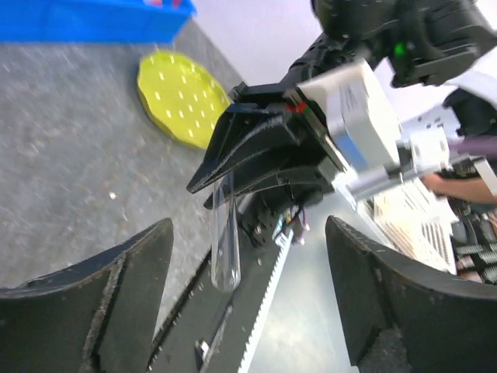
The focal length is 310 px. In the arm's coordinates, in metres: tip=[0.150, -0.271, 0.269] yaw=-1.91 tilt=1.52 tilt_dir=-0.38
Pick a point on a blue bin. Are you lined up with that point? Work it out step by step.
Blue bin: at (49, 21)
Where the gripper would land if lowered vertically: (85, 318)
Gap right in the image: about -0.158 m
Gap up in the image: about 0.319 m
Image right, in the arm's axes = (cos(yaw), sin(yaw)) = (cos(-1.91), sin(-1.91)) = (-0.333, -0.943)
Image up, in the arm's axes = (-sin(yaw), cos(yaw)) = (0.943, -0.333)
Move = gap right * image right + gap up * image up = -0.158 * (-0.333, -0.943) + 0.319 * (0.943, -0.333) = (0.353, 0.043) m
Goal = tip + move = (0.150, -0.271) + (0.353, 0.043) = (0.503, -0.228) m
Distance to move = sqrt(0.353^2 + 0.043^2) = 0.356 m
Lined up (within 0.02 m)? 0.356 >= 0.02, so no
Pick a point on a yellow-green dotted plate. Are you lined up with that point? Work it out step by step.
Yellow-green dotted plate: at (183, 100)
Where the gripper would land if lowered vertically: (85, 318)
Gap right in the image: about 0.049 m
Gap up in the image: about 0.366 m
Image right, in the arm's axes = (cos(yaw), sin(yaw)) = (cos(-1.91), sin(-1.91)) = (-0.333, -0.943)
Image up, in the arm's axes = (-sin(yaw), cos(yaw)) = (0.943, -0.333)
Move = gap right * image right + gap up * image up = 0.049 * (-0.333, -0.943) + 0.366 * (0.943, -0.333) = (0.329, -0.168) m
Goal = tip + move = (0.150, -0.271) + (0.329, -0.168) = (0.479, -0.439) m
Distance to move = sqrt(0.329^2 + (-0.168)^2) = 0.369 m
Lined up (within 0.02 m)? 0.369 >= 0.02, so no
